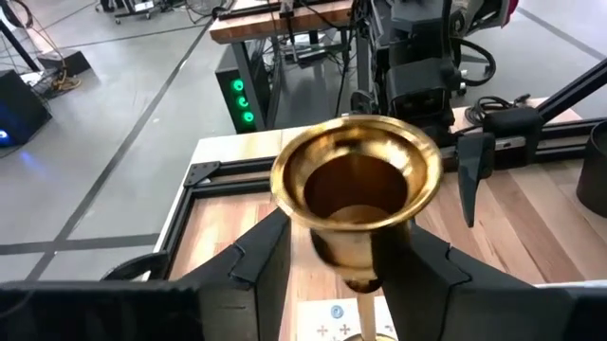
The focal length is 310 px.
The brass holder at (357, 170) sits 10 cm from the camera.
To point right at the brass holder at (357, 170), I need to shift 1 cm right and 2 cm up.
